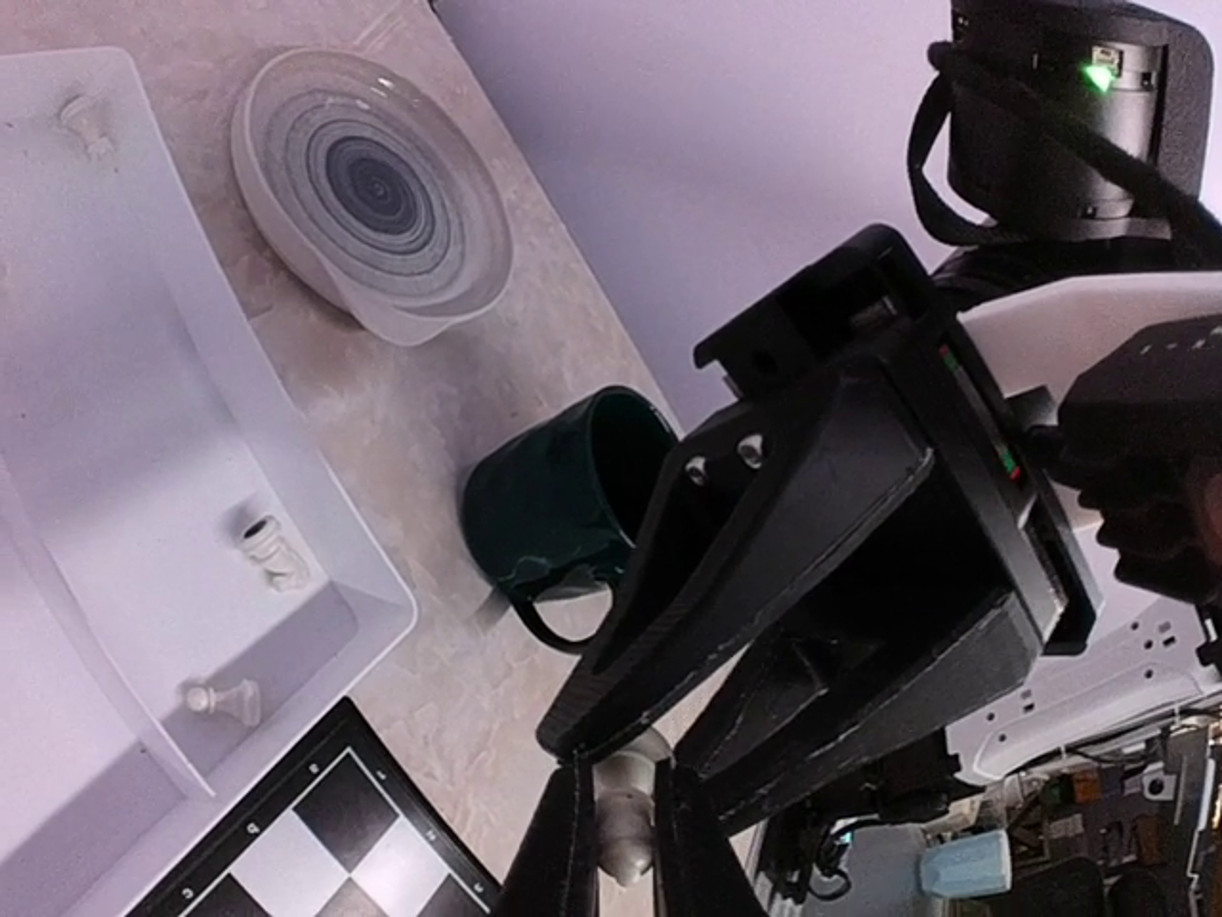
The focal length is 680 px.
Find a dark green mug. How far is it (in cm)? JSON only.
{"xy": [558, 501], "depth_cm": 28.3}
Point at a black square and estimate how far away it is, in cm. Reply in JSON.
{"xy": [346, 810], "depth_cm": 19.8}
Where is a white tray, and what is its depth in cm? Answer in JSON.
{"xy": [155, 430], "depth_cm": 20.2}
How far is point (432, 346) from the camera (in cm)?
34.5
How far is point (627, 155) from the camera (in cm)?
55.3
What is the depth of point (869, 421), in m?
0.101
